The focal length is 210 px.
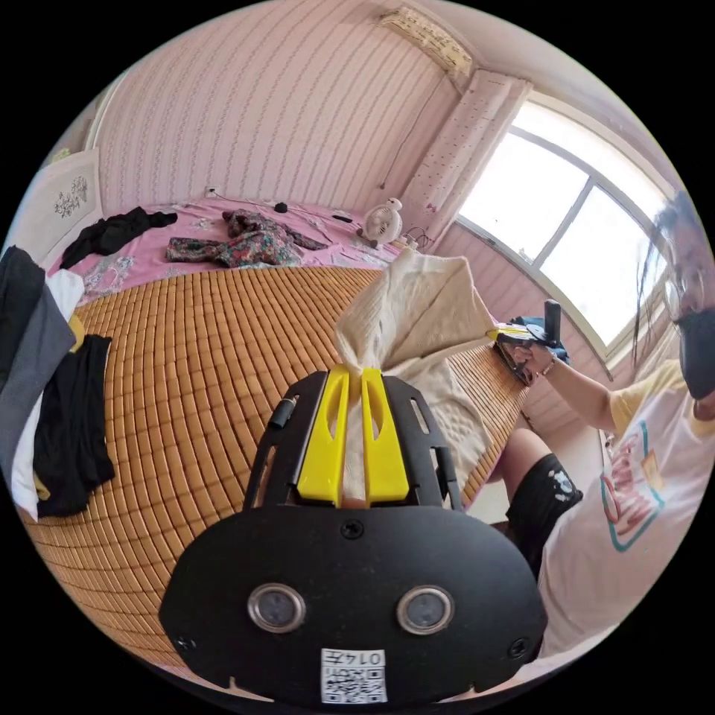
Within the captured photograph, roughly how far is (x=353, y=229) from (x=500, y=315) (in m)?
1.640

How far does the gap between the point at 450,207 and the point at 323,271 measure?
6.317ft

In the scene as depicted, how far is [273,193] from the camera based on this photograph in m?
1.439

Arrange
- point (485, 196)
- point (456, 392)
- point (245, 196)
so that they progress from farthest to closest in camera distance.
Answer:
1. point (485, 196)
2. point (245, 196)
3. point (456, 392)

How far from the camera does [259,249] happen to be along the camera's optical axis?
2.251 ft

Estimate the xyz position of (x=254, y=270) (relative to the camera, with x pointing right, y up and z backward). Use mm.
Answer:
(-396, 347, -678)

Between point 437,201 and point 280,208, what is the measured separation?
1.720 meters

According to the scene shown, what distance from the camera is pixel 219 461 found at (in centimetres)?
29.2

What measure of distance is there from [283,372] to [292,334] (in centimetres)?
13.2

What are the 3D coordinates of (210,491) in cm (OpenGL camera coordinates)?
(-24.8, -20.9, -25.3)

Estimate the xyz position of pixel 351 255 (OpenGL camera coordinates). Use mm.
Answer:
(-49, 614, -1092)

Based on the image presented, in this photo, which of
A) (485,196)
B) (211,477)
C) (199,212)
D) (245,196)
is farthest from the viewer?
(485,196)

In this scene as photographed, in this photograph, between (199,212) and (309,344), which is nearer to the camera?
(309,344)

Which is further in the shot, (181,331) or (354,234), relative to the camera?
(354,234)

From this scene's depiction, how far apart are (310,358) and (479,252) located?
222.6cm

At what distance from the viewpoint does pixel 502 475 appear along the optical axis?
2.046 ft

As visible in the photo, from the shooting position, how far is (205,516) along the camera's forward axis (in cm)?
22.3

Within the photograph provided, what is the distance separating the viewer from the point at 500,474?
0.639 meters

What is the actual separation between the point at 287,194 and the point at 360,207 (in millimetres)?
875

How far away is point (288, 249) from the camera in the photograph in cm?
82.0

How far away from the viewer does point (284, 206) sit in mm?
1263

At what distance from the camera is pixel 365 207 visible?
2045mm

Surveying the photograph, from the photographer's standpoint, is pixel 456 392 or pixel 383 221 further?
pixel 383 221
